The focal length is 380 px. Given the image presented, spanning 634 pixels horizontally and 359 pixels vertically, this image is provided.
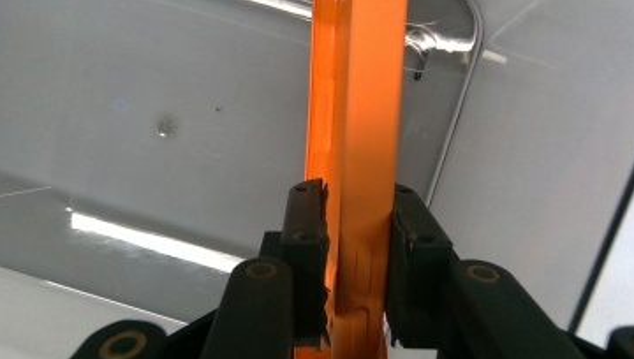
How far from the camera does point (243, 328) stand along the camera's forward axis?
0.178 ft

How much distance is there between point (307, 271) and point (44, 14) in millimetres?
162

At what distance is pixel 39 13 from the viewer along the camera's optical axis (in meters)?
0.155

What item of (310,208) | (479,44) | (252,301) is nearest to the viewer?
(252,301)

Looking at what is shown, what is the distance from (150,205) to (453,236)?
0.128 meters

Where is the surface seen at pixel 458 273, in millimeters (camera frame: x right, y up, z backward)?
(25, -17, -69)

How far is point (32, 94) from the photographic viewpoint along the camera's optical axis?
160 mm

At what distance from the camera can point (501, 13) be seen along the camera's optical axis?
146mm

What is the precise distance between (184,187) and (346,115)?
0.106 metres

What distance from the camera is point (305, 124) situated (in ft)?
0.508

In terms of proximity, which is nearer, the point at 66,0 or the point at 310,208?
the point at 310,208

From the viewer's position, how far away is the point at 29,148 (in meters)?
0.163

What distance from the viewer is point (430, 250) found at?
7.2cm

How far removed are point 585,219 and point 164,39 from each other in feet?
0.606

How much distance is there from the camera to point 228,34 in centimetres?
15.2

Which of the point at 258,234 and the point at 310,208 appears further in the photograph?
the point at 258,234

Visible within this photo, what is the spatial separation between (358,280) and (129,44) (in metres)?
0.136

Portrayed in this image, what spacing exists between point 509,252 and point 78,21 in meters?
0.201

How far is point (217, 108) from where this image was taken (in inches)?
6.15

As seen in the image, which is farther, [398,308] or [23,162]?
[23,162]

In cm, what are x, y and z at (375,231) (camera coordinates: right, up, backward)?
(1.2, -1.1, -8.0)

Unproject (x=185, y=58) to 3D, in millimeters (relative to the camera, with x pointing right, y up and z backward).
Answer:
(-53, 49, -154)

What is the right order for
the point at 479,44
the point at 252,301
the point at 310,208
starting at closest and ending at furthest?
the point at 252,301
the point at 310,208
the point at 479,44
